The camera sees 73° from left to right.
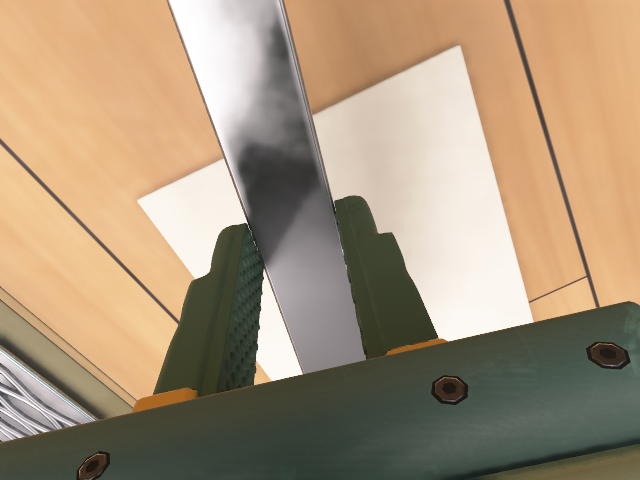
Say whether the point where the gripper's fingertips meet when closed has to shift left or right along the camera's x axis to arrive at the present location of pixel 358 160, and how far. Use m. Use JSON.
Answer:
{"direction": "right", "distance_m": 0.028}

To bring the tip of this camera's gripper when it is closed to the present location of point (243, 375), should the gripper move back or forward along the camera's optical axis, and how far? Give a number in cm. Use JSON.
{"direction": "back", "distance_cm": 4.8}

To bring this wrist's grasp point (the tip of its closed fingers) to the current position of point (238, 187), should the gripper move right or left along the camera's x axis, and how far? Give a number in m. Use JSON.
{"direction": "left", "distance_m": 0.018}

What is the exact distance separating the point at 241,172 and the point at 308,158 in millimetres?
22

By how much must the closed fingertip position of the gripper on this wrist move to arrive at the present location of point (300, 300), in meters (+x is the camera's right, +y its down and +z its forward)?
(0.001, 0.024, 0.011)

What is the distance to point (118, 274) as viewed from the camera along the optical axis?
0.835 feet

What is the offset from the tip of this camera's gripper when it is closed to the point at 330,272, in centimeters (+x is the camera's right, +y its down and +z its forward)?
(1.2, 1.4, 0.6)

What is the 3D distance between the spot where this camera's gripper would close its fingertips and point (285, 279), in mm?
18

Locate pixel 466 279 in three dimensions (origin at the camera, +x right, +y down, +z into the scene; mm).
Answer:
(91, 25, 270)

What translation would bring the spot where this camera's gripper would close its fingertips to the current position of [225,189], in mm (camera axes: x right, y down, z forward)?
(-42, -25, 77)

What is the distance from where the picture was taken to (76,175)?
22.4 centimetres

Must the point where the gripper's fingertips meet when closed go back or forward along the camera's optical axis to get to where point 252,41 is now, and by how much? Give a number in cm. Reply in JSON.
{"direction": "back", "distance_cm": 3.4}

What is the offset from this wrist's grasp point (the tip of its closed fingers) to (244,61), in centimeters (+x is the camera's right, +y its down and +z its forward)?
(-1.3, -4.8, -3.2)

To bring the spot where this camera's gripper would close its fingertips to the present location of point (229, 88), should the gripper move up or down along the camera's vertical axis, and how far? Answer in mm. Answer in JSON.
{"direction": "up", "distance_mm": 42}

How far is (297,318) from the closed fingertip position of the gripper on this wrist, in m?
0.035

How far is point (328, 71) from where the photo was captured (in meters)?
0.207

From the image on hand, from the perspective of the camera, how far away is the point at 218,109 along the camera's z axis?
0.416 ft

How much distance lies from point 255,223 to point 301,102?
43 mm

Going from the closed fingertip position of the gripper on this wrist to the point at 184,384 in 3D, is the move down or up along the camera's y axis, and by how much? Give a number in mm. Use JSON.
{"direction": "down", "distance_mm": 31}

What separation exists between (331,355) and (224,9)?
0.129 m
